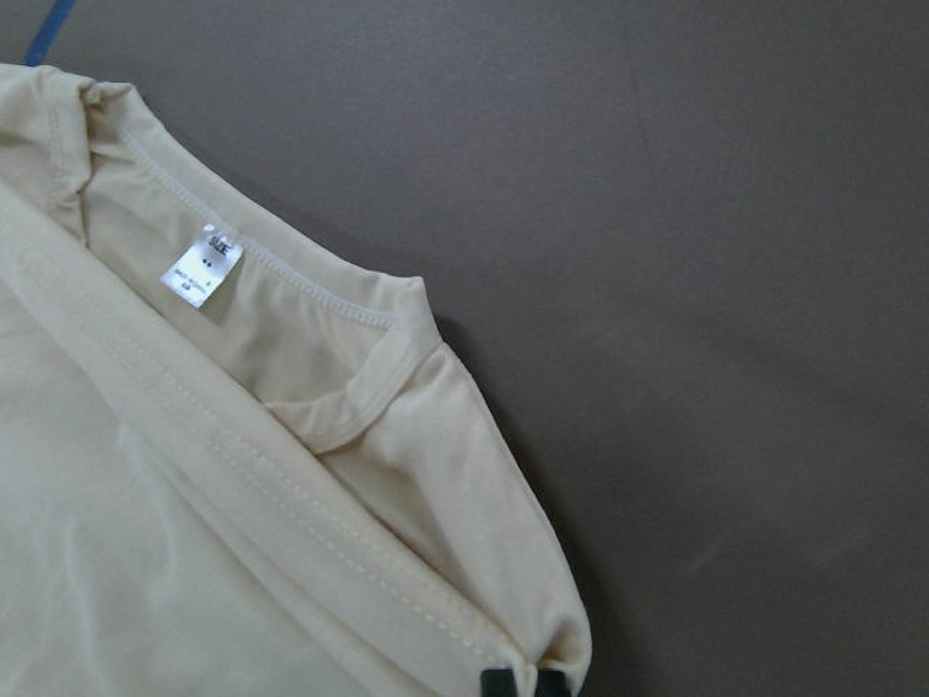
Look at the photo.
I'd like to know which is nearer the camera: the fabric at pixel column 266, row 494 or the small white neck label at pixel column 211, row 257. fabric
Need the small white neck label at pixel column 211, row 257's length. Use inches. 1.0
Between the fabric at pixel column 266, row 494 and the small white neck label at pixel column 211, row 257, how far is it (inches)? 3.4
